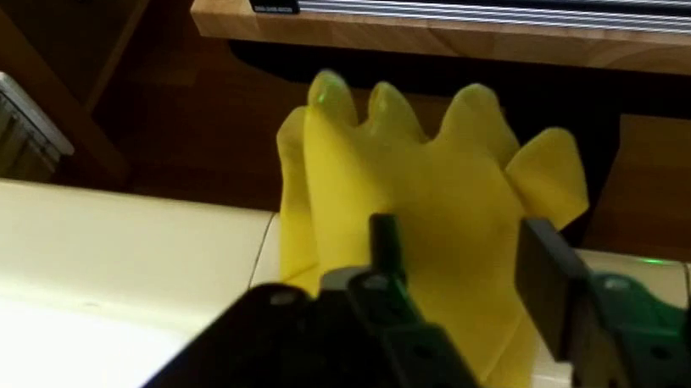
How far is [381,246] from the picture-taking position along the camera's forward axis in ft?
0.48

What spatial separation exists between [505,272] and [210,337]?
0.369 feet

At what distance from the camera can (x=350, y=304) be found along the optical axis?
0.12 m

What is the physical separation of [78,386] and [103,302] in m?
0.05

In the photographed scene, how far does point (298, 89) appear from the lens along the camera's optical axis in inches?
57.49

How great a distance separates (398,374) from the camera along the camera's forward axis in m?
0.09

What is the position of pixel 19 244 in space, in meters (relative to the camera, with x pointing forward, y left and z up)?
(0.261, 0.137, -0.021)

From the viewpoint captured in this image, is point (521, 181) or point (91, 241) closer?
point (521, 181)

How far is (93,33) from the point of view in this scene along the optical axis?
48.16 inches

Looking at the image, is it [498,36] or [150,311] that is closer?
[150,311]

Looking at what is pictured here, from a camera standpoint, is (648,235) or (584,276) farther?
(648,235)

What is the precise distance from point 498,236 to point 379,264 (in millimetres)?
68

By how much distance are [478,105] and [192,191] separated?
121.4 cm

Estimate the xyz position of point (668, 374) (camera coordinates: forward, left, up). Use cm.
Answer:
(9.2, -4.7, -2.6)

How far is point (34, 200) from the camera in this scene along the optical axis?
27.1 centimetres

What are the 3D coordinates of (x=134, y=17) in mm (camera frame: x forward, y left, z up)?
(1354, 461, 387)

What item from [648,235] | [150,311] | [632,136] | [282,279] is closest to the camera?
[282,279]

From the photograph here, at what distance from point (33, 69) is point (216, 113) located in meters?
0.46

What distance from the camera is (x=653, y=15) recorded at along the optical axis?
0.41 meters

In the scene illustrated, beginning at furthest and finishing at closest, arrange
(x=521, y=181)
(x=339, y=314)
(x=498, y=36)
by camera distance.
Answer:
(x=498, y=36), (x=521, y=181), (x=339, y=314)

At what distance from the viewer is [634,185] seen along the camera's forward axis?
1221 millimetres

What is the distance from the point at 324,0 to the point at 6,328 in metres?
0.30

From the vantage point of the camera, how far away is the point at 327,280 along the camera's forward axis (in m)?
0.13
